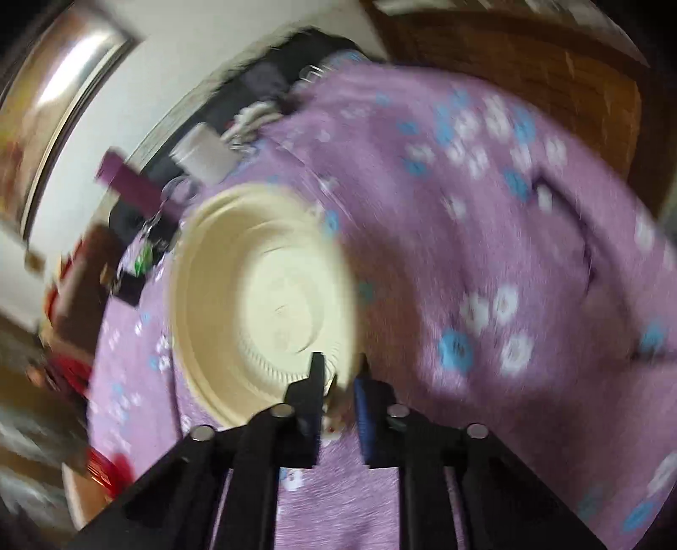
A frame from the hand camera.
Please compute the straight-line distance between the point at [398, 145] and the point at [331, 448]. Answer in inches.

about 10.0 inches

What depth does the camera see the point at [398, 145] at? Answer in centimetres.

about 21.4 centimetres

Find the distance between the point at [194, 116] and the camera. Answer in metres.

about 1.042 metres

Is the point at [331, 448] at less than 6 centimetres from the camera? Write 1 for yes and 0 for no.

0

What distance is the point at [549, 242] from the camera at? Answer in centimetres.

about 11.8 centimetres

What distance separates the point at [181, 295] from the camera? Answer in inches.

about 6.7 inches

